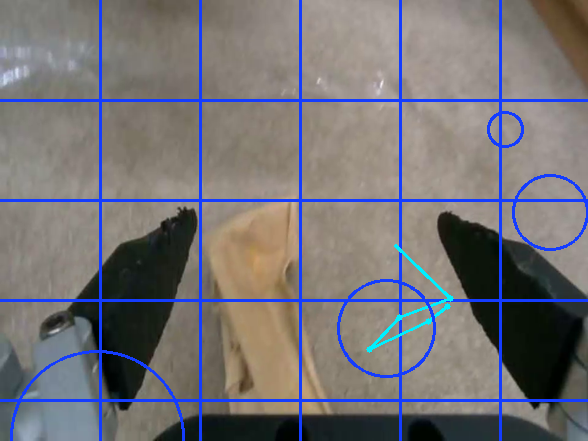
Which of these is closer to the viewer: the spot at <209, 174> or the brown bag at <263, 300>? the brown bag at <263, 300>
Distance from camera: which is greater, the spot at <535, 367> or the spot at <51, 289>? the spot at <51, 289>
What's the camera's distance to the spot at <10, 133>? approx. 242 millimeters
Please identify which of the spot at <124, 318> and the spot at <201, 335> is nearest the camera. the spot at <124, 318>
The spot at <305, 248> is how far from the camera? approx. 285 millimeters
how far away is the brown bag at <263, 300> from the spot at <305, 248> approx. 88 millimeters
